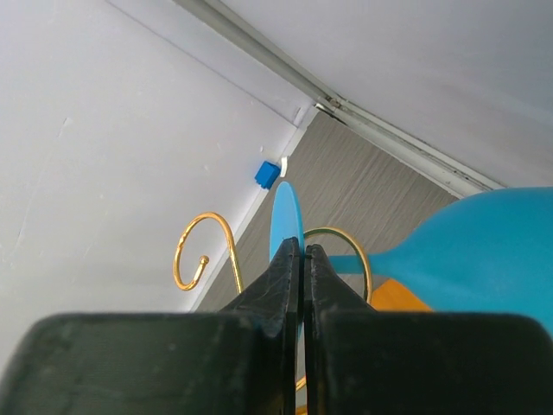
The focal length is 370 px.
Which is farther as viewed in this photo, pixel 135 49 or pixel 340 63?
pixel 135 49

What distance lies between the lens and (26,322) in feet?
1.948

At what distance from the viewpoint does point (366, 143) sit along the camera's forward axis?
0.566m

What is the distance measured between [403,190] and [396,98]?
6.24 inches

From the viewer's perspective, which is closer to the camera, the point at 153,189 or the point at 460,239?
the point at 460,239

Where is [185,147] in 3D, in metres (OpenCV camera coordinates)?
(-0.136, -0.091, 0.581)

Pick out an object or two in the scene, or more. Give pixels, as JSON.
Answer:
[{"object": "gold curl", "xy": [348, 241]}]

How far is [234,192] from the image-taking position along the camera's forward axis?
2.245ft

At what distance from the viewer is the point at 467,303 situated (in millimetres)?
141

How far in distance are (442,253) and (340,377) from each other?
0.133 metres

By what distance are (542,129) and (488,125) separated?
63 mm

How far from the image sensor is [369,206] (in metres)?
0.543

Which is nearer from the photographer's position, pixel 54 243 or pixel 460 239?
pixel 460 239

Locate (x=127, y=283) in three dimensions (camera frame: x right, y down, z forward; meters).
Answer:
(-0.253, 0.129, 0.662)

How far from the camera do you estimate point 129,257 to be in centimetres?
63.3

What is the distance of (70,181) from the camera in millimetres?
514

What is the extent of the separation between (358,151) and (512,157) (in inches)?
11.02

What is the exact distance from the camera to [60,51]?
0.429 metres
